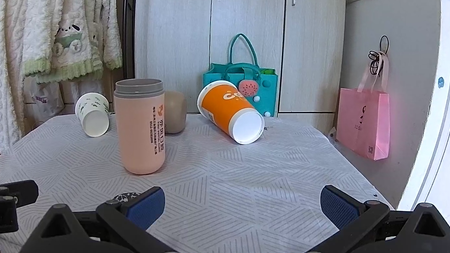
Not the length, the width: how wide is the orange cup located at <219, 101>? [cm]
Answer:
6.8 cm
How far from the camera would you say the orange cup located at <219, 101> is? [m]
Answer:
0.425 m
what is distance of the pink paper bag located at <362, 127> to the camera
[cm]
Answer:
91.6 cm
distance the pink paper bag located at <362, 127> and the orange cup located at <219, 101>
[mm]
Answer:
729 mm
